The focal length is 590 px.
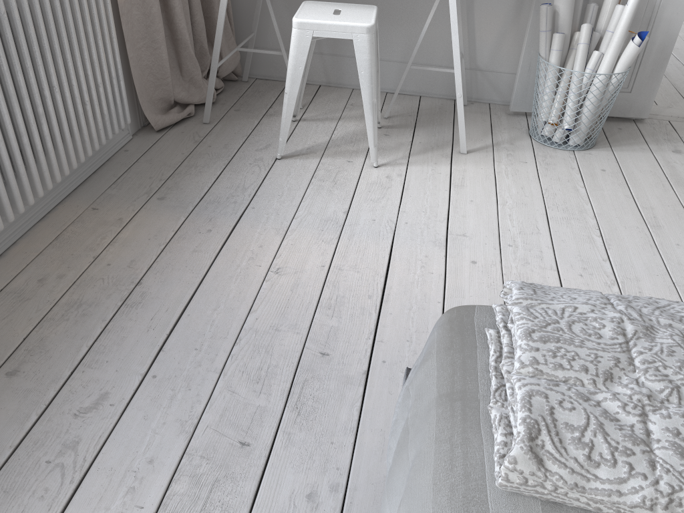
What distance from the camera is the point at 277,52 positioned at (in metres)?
2.69

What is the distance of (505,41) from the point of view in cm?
282

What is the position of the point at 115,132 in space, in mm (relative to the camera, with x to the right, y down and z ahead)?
(-825, -443, 2155)

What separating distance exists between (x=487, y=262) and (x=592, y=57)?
1187 millimetres

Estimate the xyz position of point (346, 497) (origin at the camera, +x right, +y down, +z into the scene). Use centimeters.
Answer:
(1, 48, 118)

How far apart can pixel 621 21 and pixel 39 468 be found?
2.49 metres

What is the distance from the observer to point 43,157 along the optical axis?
1.76 meters

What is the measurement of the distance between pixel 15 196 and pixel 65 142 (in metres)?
0.29

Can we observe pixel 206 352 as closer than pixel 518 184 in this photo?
Yes

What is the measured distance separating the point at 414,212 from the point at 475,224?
0.70 ft

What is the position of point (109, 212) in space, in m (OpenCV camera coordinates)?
(-0.78, -0.14, 1.99)

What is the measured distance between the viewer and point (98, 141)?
2.08 meters

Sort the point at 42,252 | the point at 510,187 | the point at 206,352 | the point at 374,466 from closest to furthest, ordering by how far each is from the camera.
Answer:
the point at 374,466 < the point at 206,352 < the point at 42,252 < the point at 510,187

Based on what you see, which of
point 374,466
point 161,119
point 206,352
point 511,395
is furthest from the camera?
point 161,119

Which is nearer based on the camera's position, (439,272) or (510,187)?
(439,272)

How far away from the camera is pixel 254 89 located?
299 cm

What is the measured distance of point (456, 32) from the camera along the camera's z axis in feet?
7.30

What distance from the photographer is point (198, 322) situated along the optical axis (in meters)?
1.57

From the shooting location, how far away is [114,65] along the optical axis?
2107 millimetres

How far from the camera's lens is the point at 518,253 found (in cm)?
191

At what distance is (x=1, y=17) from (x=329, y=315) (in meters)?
1.15

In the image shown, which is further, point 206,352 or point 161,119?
point 161,119

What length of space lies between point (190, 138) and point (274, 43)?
0.84 meters
